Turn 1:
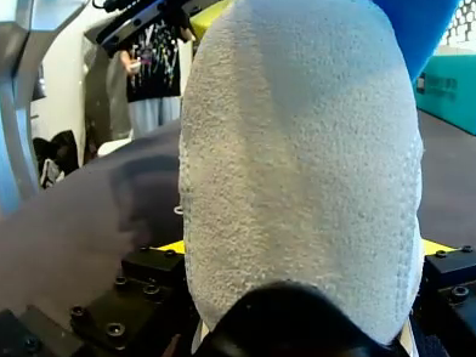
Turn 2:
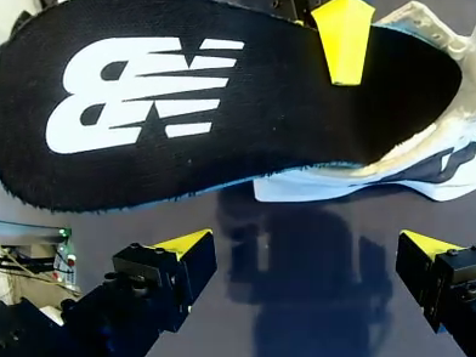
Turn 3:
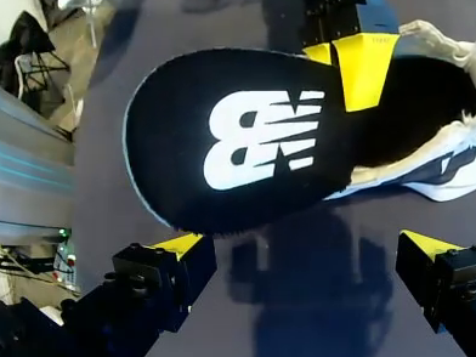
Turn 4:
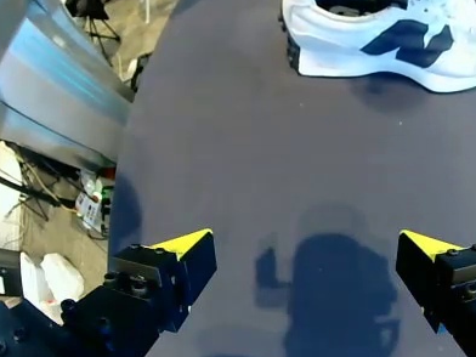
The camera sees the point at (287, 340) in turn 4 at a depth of 22.5 cm.
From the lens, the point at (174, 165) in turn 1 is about 32.9 cm away.
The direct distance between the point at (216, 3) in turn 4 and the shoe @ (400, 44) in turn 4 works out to 31.0 cm.
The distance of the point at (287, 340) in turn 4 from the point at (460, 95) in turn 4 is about 33.4 cm.
